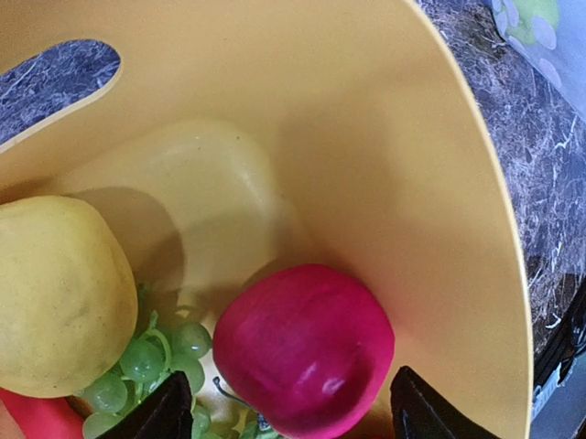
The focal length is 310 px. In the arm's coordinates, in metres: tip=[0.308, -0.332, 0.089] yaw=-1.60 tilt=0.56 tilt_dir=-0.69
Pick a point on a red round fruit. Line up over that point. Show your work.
Red round fruit: at (304, 342)
Where the gripper would land: (292, 386)
Offset right in the image ≈ 0.006 m
Offset up in the image ≈ 0.014 m
Image right, in the arm's axes = (cos(yaw), sin(yaw)) = (cos(-1.60), sin(-1.60)) = (-0.029, -1.000)
Image up, in the arm's axes = (-sin(yaw), cos(yaw)) = (1.000, -0.029)
Move = offset right × image right + offset up × image up = 0.006 × (-0.029, -1.000) + 0.014 × (1.000, -0.029) = (0.014, -0.006) m
Target = tip + move = (0.308, -0.332) + (0.014, -0.006) = (0.322, -0.338) m
Distance to move = √(0.014² + (-0.006)²) = 0.015 m
Lined up before moving (within 0.02 m)? 0.015 < 0.02, so yes
